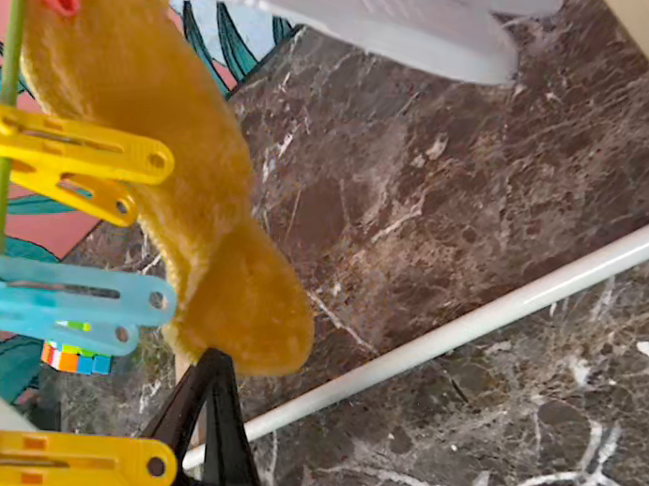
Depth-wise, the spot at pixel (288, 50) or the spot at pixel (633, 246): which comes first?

the spot at pixel (633, 246)

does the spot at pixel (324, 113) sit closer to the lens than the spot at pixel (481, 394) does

no

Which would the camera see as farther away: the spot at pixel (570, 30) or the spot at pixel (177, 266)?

the spot at pixel (570, 30)

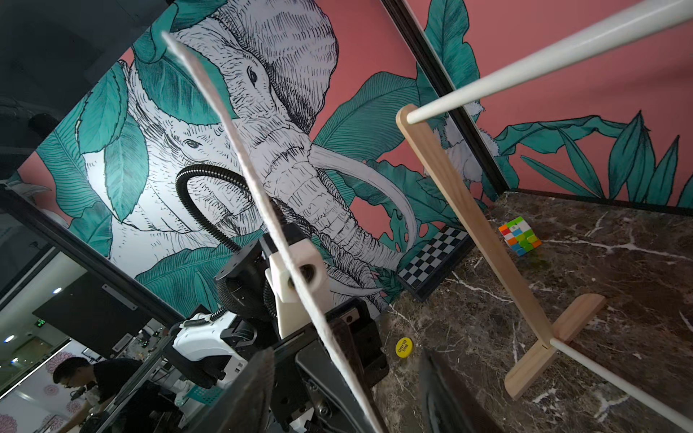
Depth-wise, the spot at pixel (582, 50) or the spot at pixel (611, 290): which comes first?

the spot at pixel (582, 50)

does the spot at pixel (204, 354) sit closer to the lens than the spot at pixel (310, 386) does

no

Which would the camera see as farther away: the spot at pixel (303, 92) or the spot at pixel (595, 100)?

the spot at pixel (303, 92)

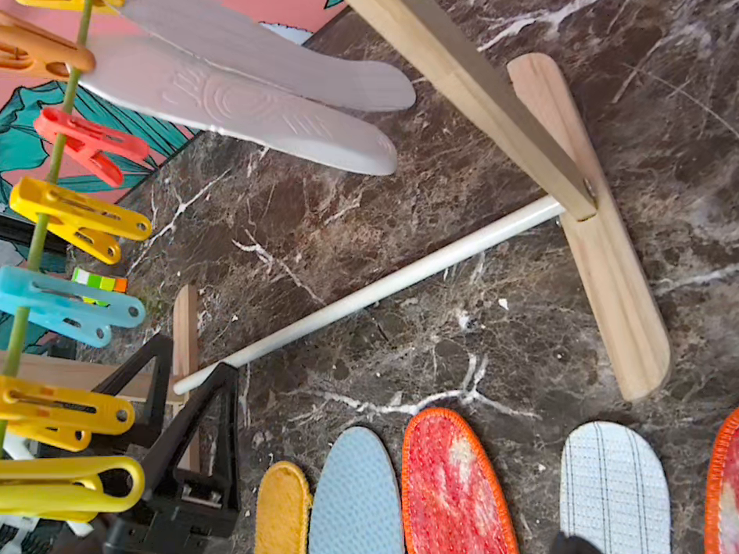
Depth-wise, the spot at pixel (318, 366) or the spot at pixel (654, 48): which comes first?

the spot at pixel (654, 48)

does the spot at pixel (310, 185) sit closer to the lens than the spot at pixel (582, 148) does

no

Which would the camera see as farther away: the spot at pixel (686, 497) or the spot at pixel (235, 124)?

the spot at pixel (686, 497)

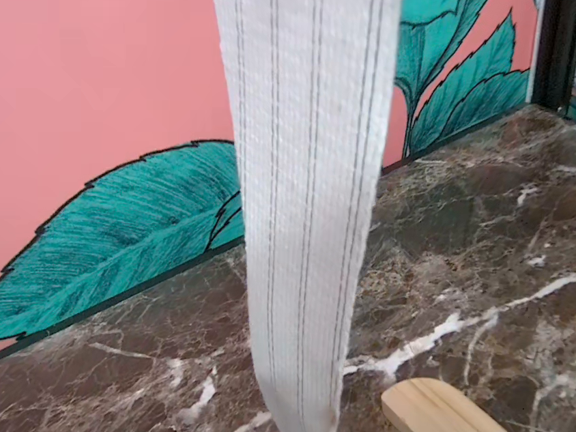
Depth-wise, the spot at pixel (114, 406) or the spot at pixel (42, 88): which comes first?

the spot at pixel (114, 406)

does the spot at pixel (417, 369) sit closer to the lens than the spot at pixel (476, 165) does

yes

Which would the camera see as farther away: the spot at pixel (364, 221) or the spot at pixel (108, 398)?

the spot at pixel (108, 398)

